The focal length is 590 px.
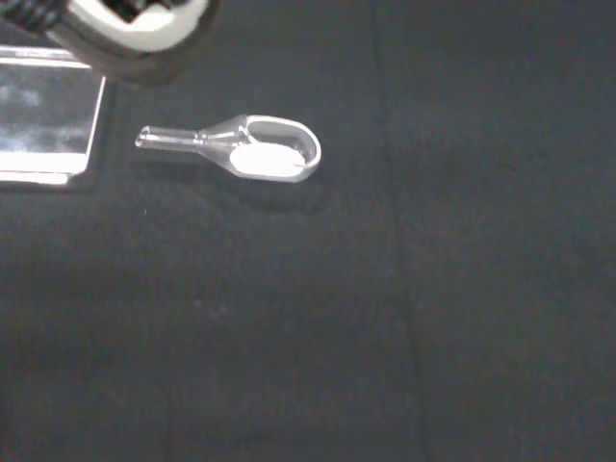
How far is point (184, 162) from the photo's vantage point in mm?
377

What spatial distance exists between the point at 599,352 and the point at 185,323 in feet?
0.76

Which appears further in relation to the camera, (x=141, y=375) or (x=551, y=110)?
(x=551, y=110)

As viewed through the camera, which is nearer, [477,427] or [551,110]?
[477,427]

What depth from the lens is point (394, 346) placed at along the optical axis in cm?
32.3

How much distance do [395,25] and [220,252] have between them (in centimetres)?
24.3

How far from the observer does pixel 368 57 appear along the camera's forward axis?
0.44 m

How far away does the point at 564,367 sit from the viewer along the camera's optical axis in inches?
12.82

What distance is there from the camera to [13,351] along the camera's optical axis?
30.4cm

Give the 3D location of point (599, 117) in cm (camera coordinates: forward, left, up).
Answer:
(42.9, -20.8, 8.2)

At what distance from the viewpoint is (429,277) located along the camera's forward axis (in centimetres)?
34.8

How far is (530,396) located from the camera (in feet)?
1.03

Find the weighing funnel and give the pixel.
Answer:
(254, 155)

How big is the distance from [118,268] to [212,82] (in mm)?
155

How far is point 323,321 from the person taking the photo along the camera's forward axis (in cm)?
32.7

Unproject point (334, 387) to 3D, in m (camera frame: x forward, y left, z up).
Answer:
(0.308, -0.012, -0.082)

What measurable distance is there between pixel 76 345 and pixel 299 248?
5.20 inches
